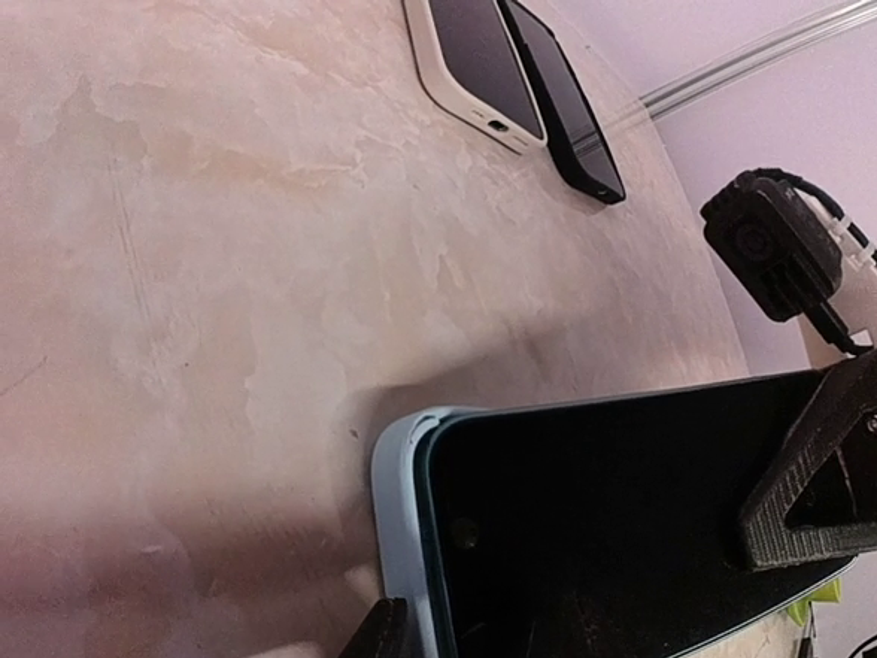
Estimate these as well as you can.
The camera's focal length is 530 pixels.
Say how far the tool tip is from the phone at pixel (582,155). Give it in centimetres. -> 24.4
